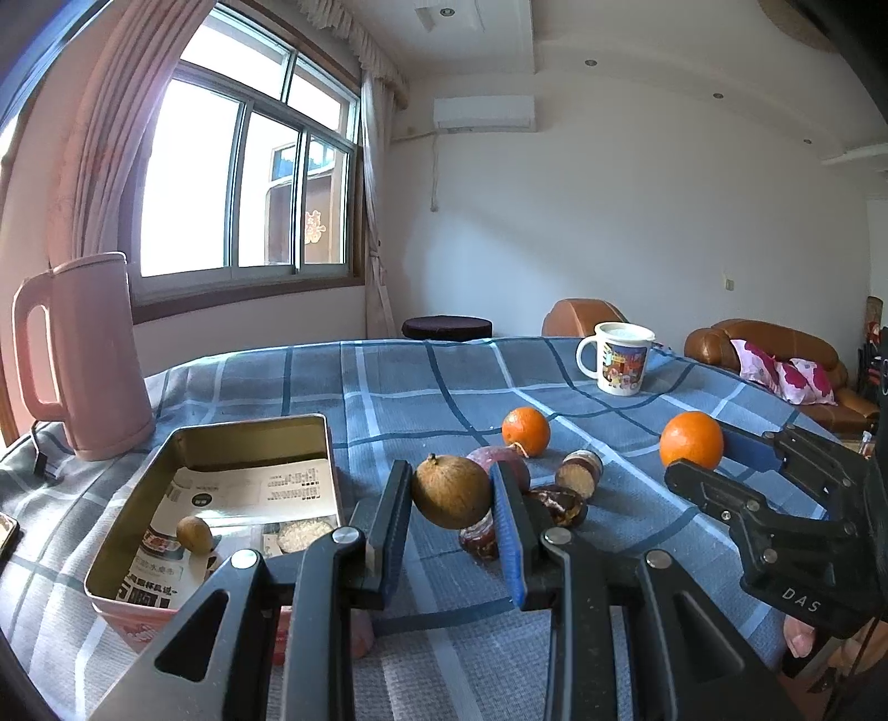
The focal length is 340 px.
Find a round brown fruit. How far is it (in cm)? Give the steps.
Location: (451, 491)
Edges: (444, 527), (458, 456)
Size in pixels = √((458 − 444)² + (527 − 456)²) = 72 px
Real size ≈ 2.4 cm
Distance = focal length × real size / size in pixels = 340 × 2.4 / 72 = 11.3 cm
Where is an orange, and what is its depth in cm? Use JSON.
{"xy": [692, 436], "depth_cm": 12.9}
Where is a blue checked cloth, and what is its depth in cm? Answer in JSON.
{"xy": [454, 651], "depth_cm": 12.6}
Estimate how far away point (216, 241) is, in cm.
117.6
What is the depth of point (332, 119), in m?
1.849
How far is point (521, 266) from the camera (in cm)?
246.1
